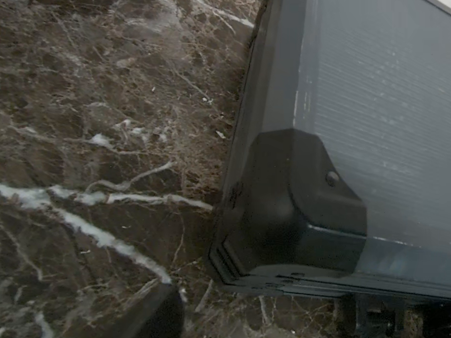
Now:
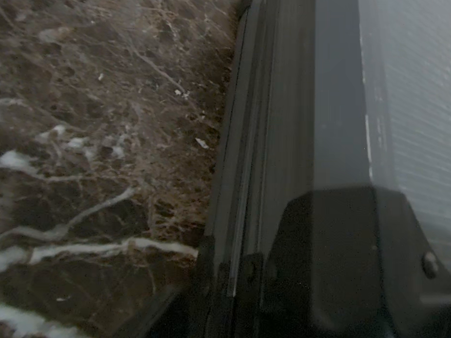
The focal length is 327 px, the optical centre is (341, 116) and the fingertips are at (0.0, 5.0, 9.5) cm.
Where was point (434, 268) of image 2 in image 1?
[335, 181]
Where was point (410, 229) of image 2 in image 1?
[319, 156]
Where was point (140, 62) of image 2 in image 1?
[179, 79]
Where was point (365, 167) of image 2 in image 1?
[290, 119]
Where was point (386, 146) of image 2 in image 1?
[310, 109]
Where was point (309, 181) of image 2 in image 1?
[261, 127]
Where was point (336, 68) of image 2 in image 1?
[286, 64]
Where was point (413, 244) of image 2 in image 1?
[319, 165]
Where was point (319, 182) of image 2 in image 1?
[264, 128]
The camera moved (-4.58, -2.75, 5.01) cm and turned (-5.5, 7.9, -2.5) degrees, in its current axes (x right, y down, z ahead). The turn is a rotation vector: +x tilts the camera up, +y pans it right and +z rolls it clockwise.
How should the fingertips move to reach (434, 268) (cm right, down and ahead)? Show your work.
Same point in image 1: (335, 181)
Lens distortion: small
Without the rotation = (335, 181) rotated by (5.5, -7.9, 2.5) degrees = (288, 148)
Disparity in x = 288 - 434 = -146 px
Pixels from centre = 288 - 341 = -53 px
Depth = (focal length * move right - pixels from centre * move ahead) / disparity = (327 * (-4.58) - (-53) * 5.01) / (-146) = (-1497.66 - (-265.53)) / (-146) = -1232.13 / (-146) = 8.4 cm
Right of the camera ~ 2.4 cm
Down from the camera ~ 3.7 cm
From the fingertips = (right, down, depth) - fingertips = (2.4, 3.7, 8.4) - (0.0, 5.0, 9.5) = (2.4, -1.3, -1.1) cm
Would closing now pinch that exact spot? maybe
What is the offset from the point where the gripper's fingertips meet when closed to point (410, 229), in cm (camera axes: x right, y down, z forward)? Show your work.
Same point in image 1: (319, 156)
Lens distortion: small
Without the rotation = (319, 156) rotated by (5.5, -7.9, 2.5) degrees = (272, 123)
Disparity in x = 272 - 410 = -138 px
Pixels from centre = 272 - 341 = -69 px
Depth = (focal length * move right - pixels from centre * move ahead) / disparity = (327 * (-4.58) - (-69) * 5.01) / (-138) = (-1497.66 - (-345.69)) / (-138) = -1151.97 / (-138) = 8.3 cm
Right of the camera ~ 1.8 cm
Down from the camera ~ 2.7 cm
From the fingertips = (right, down, depth) - fingertips = (1.8, 2.7, 8.3) - (0.0, 5.0, 9.5) = (1.8, -2.3, -1.2) cm
Would closing now pinch that exact spot? no
